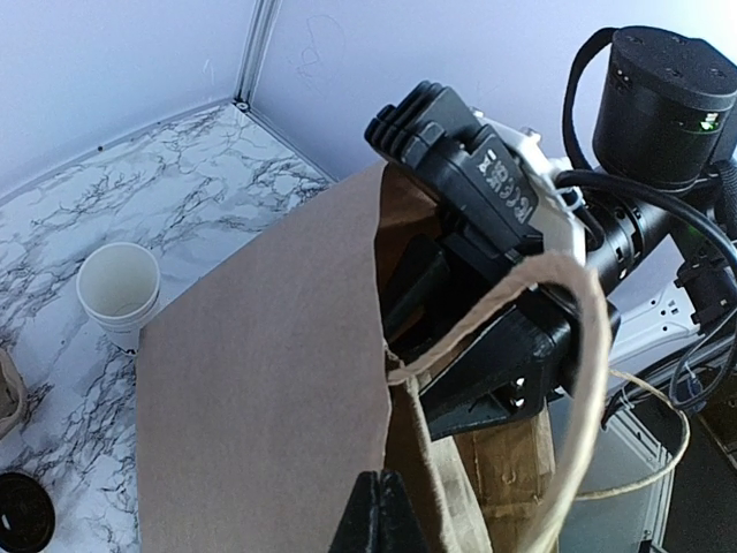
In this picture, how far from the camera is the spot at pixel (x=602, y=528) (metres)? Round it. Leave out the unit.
0.50

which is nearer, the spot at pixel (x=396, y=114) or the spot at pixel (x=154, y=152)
spot at pixel (x=396, y=114)

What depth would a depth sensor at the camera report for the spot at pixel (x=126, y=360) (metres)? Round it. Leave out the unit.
0.39

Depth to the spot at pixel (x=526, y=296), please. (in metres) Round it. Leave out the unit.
0.14

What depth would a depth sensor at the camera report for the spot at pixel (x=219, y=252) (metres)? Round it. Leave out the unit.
0.53

